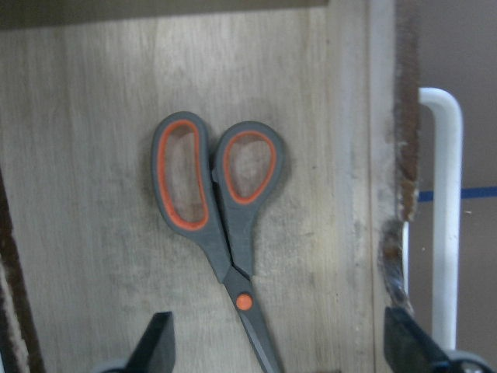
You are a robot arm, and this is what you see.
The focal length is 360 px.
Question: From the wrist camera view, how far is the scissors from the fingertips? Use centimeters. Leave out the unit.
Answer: 6.8

